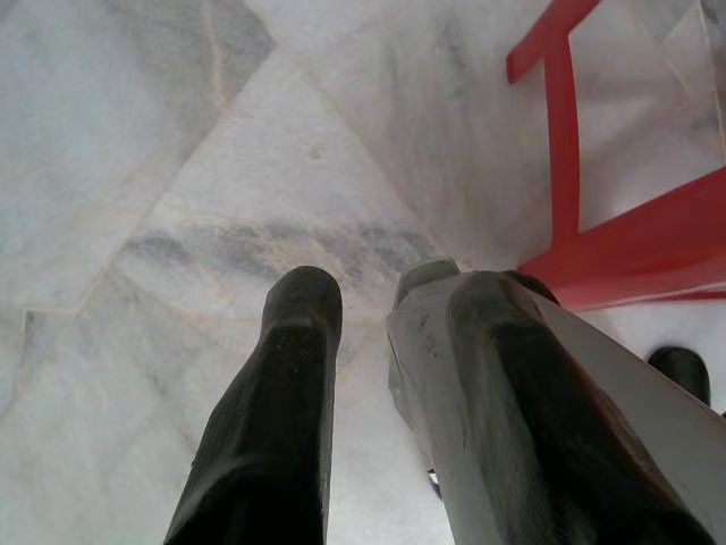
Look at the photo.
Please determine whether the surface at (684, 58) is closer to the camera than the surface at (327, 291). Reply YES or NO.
NO
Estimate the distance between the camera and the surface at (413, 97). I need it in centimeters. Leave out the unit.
55.1
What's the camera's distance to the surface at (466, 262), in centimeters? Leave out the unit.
54.4
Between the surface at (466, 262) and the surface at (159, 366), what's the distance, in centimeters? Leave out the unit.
39.1
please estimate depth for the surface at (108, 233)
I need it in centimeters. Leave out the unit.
56.0
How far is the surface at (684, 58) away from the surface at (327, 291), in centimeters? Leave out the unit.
65.1
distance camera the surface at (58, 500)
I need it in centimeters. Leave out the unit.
55.1
